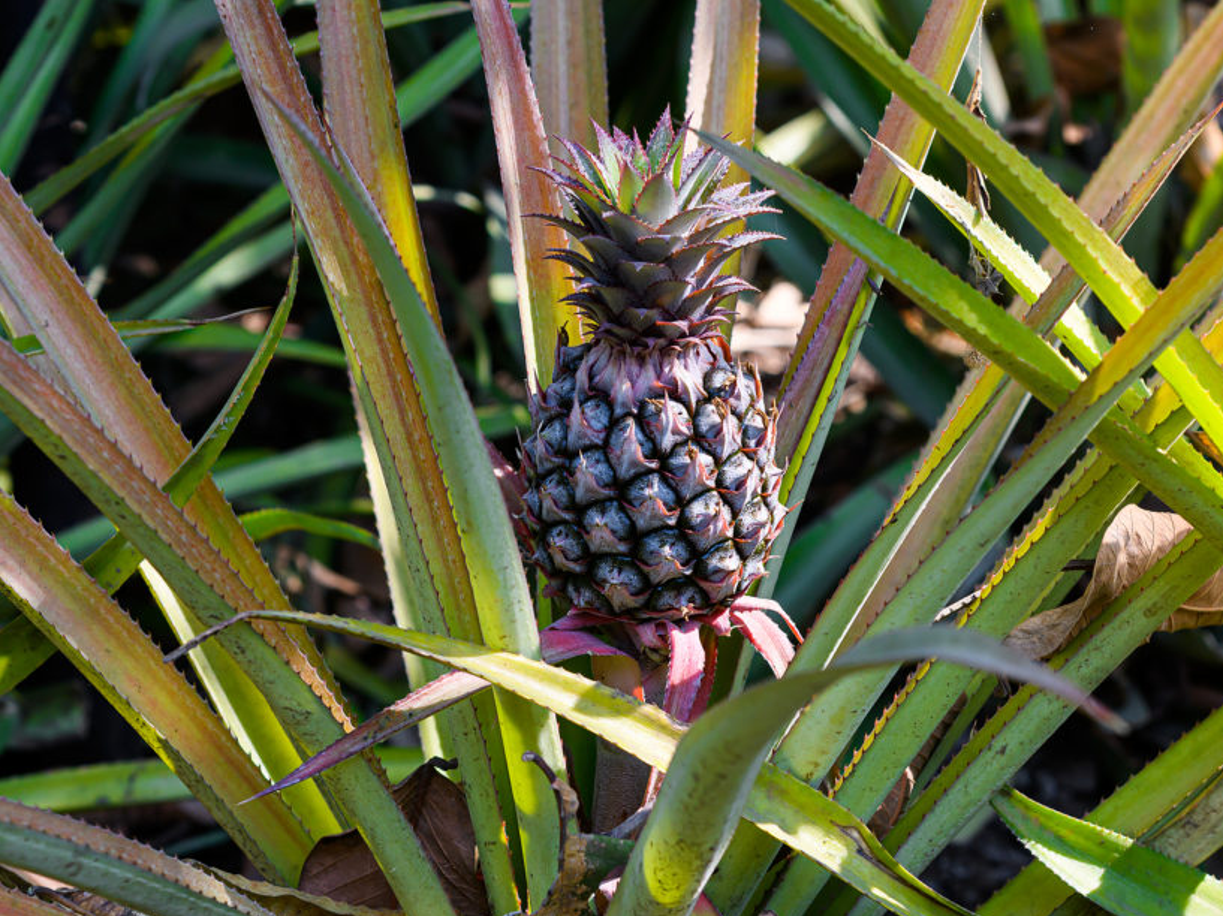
The pineapple lies at roughly 627 mm from the camera.
Going straight from the dead leaf fragment at (x=1123, y=571) to the point at (x=849, y=312) covers 173 mm.
In camera coordinates, the dead leaf fragment at (x=1123, y=571) has a depth of 676 mm.
